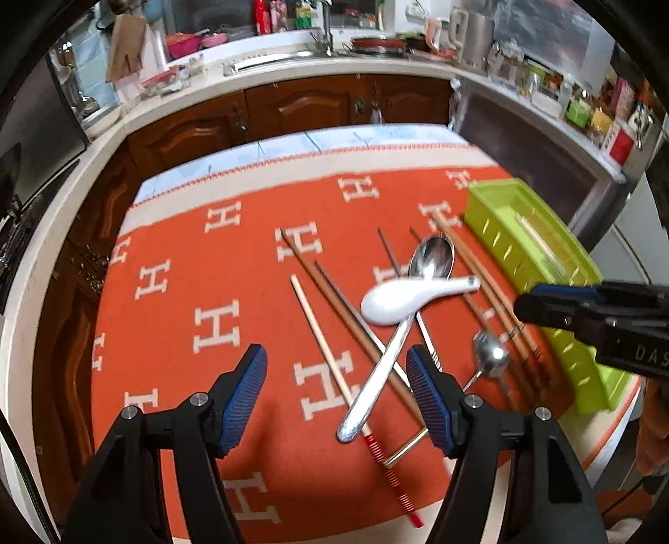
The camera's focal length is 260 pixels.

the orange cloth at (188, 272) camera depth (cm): 25
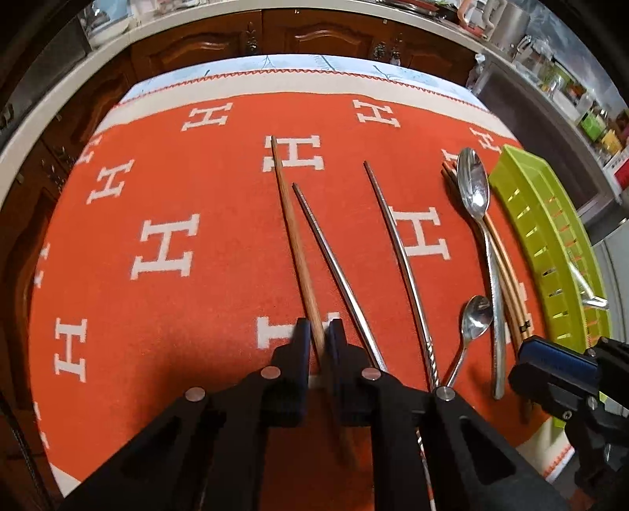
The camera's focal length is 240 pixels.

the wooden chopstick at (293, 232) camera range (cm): 15
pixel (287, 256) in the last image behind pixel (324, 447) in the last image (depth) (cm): 4
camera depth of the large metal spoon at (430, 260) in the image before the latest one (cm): 23
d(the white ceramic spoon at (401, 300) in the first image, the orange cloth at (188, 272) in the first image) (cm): 22
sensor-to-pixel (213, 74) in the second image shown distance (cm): 24
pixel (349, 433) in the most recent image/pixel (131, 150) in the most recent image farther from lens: pixel (131, 150) in the most recent image
